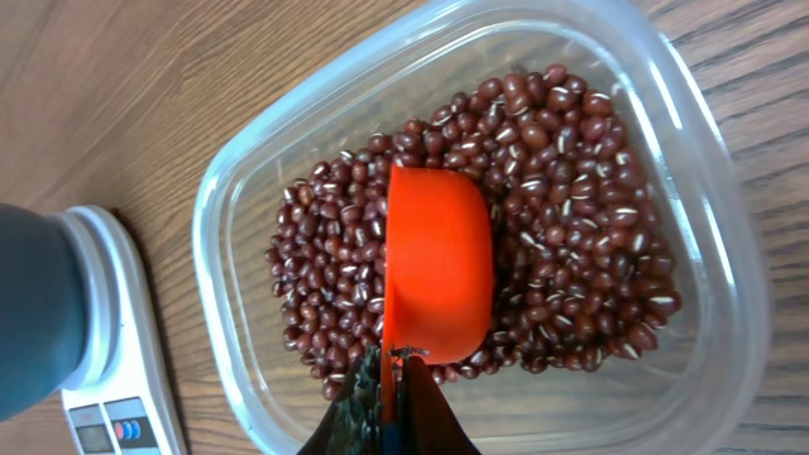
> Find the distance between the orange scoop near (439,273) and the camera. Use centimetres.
11.4 cm.
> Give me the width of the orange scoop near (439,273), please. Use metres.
0.031 m.
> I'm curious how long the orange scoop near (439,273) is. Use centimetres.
5.8 cm.
